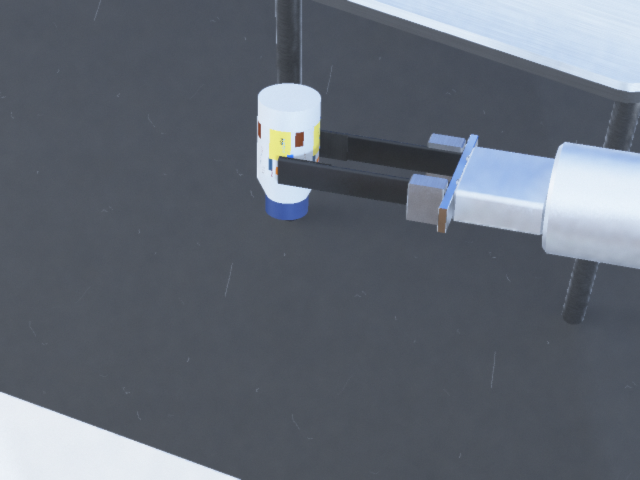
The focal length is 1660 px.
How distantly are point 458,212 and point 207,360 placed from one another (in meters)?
0.95

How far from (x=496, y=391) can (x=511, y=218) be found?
0.93m

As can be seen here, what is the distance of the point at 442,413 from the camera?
6.443ft

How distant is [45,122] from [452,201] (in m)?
1.21

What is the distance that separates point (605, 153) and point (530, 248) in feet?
3.35

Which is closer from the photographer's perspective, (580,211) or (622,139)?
(580,211)

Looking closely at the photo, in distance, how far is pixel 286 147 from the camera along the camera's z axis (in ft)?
3.66

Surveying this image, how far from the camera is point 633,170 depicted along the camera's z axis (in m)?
1.06

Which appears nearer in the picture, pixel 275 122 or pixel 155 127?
pixel 275 122

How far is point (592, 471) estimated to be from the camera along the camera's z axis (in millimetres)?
1923

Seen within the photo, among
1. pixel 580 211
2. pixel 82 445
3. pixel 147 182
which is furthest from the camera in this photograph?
pixel 147 182

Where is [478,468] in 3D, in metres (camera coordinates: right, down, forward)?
(0.183, 0.264, 1.924)

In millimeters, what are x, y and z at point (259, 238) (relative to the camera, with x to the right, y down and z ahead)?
(-76, -2, 2100)

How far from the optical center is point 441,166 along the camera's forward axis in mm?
1140

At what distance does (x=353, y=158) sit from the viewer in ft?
3.79

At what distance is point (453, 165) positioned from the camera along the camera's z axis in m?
1.14

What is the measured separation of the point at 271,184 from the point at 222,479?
249mm

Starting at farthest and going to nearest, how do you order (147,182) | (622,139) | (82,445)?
(147,182)
(622,139)
(82,445)

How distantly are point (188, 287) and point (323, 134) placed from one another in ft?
3.06

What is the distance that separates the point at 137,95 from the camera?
87.68 inches

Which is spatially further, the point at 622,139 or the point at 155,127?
the point at 155,127

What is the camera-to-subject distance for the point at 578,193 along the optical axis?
1063 millimetres

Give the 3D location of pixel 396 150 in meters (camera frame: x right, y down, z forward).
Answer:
(0.053, -0.062, 1.143)
